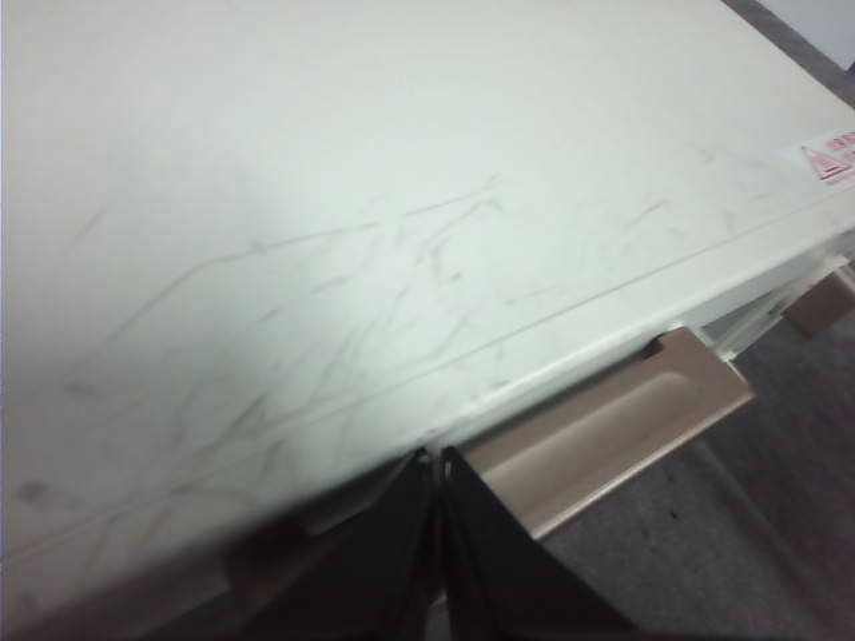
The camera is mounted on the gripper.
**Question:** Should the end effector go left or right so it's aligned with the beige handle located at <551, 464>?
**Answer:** right

